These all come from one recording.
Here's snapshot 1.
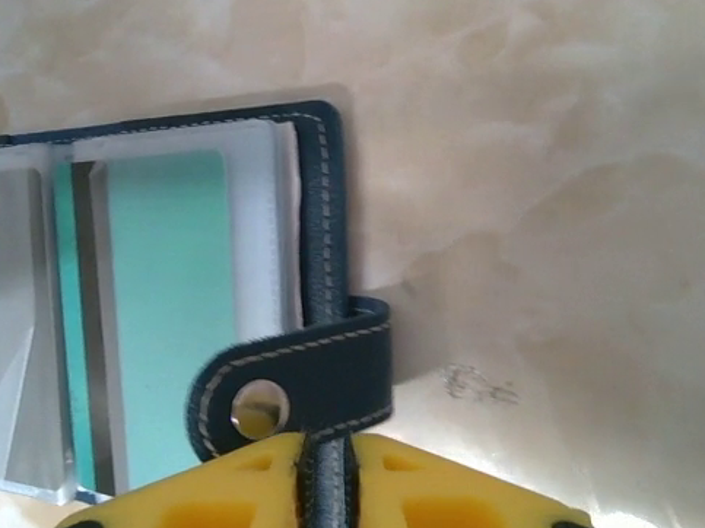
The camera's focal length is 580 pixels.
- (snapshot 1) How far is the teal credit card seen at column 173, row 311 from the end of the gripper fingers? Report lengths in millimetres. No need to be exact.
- Distance from the fingertips to the teal credit card seen at column 173, row 311: 56mm.
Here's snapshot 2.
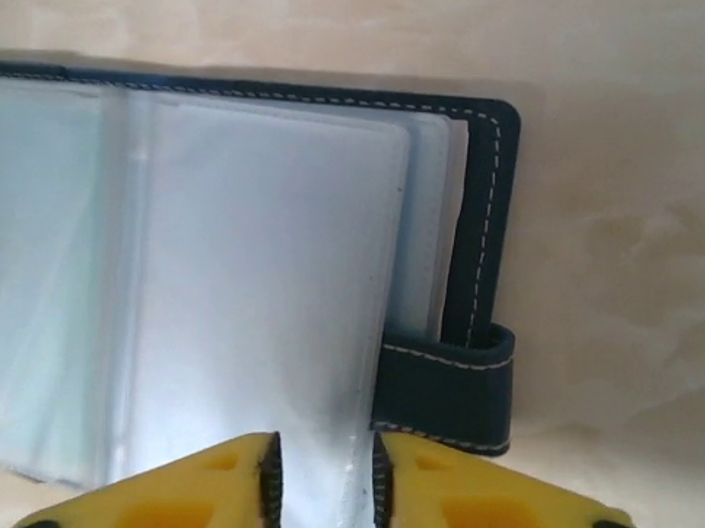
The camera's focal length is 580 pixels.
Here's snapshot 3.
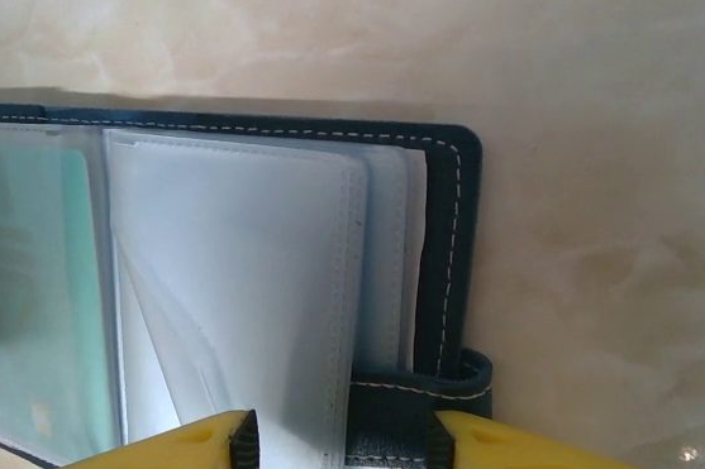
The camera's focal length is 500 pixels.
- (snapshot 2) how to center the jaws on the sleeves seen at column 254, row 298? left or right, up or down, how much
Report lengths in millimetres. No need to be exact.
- To face the sleeves seen at column 254, row 298 head-on, the hand should translate 15mm to the left and 12mm up.
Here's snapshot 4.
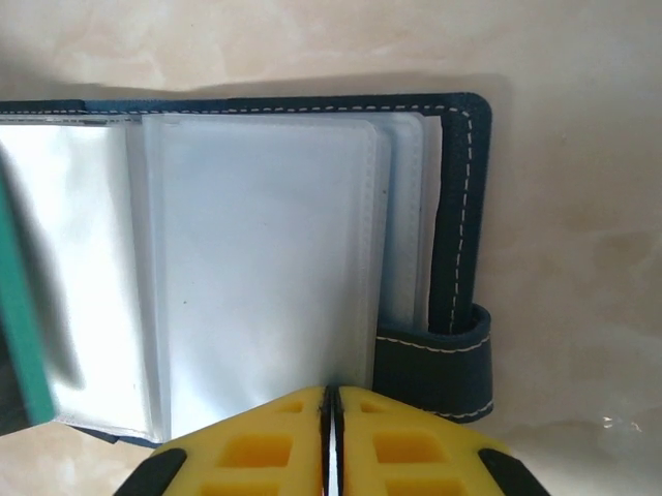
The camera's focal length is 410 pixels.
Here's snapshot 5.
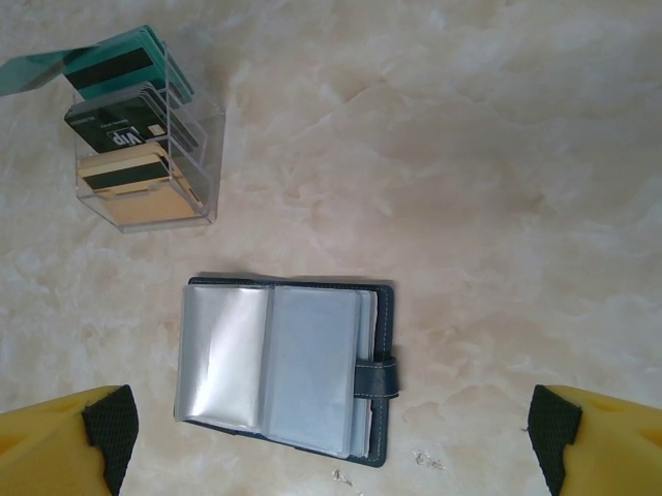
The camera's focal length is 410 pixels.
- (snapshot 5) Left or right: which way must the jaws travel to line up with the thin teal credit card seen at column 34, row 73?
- Aligning the TCP with the thin teal credit card seen at column 34, row 73 requires a shift to the left.
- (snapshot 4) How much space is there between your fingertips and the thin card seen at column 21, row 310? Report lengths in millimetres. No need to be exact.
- The separation between the fingertips and the thin card seen at column 21, row 310 measures 94mm.
